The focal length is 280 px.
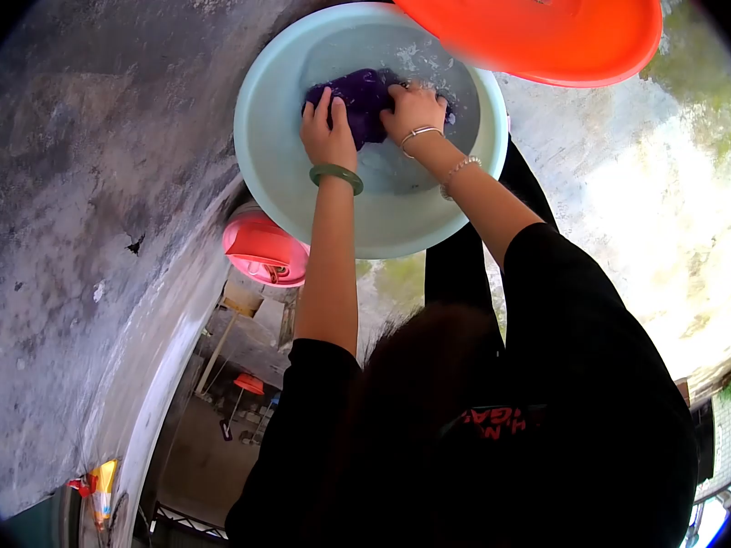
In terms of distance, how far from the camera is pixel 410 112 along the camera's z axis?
12.45 inches

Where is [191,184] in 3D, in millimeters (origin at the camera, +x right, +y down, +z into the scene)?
(-292, -153, 393)

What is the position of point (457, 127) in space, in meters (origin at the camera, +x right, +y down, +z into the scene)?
(0.138, -0.220, 0.367)

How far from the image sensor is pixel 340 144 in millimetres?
310

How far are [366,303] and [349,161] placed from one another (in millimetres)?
1319

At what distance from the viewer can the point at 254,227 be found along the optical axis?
64.4 cm

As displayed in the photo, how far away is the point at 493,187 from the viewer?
261 millimetres

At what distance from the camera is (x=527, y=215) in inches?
9.91

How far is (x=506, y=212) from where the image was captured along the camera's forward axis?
25.9 cm

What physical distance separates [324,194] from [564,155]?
0.875 metres

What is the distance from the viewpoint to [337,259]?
1.061ft

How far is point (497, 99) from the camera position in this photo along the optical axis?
291 millimetres

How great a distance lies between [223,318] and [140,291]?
198.8cm

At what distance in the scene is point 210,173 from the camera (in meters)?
0.447

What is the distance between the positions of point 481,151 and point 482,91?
0.303 feet

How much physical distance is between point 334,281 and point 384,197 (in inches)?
8.61

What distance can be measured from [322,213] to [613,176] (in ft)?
3.470

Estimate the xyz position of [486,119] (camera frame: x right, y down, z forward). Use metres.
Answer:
(0.169, -0.218, 0.326)
